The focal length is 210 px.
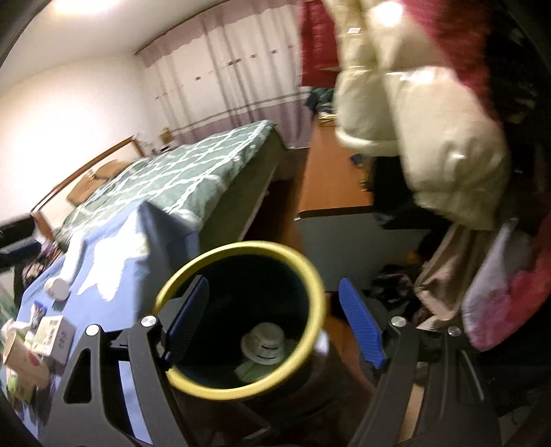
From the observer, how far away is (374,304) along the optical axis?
83 millimetres

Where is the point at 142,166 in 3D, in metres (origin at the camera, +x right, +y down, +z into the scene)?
(-1.587, -0.709, 2.141)

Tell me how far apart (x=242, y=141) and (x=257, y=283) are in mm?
1305

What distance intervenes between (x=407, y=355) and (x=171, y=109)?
3.67m

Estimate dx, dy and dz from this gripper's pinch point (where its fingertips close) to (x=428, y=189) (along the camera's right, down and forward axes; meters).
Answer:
(0.125, -0.066, 0.009)

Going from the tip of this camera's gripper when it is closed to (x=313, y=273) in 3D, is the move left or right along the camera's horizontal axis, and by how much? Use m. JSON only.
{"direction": "right", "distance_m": 0.046}

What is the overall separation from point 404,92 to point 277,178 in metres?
2.18

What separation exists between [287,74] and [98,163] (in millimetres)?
2680

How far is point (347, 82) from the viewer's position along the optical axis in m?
0.20

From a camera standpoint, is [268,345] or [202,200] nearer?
[268,345]

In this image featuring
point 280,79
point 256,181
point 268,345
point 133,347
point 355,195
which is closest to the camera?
point 133,347

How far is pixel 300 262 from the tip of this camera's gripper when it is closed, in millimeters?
141

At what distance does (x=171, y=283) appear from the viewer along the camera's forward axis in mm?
287

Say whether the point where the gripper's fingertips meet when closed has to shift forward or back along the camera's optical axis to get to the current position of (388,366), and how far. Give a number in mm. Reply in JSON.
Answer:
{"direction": "back", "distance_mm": 78}

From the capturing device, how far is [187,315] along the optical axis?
8.4 centimetres

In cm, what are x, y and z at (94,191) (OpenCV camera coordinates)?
(-198.2, -37.8, 169.8)

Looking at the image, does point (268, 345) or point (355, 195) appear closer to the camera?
point (268, 345)

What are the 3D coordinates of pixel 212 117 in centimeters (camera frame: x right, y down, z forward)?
(-90.3, -158.9, 273.1)

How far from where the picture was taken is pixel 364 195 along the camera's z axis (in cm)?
55.9

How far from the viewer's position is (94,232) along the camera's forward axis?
394 mm

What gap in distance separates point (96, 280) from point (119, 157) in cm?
286.9

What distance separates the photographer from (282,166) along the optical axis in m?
2.47

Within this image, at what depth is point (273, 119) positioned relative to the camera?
2.60 m

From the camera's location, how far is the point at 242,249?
0.32 metres

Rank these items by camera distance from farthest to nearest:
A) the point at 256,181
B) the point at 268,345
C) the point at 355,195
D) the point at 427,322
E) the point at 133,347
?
the point at 256,181 → the point at 355,195 → the point at 268,345 → the point at 427,322 → the point at 133,347

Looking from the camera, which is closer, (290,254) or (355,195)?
(290,254)

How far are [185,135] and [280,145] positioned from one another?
1.85 meters
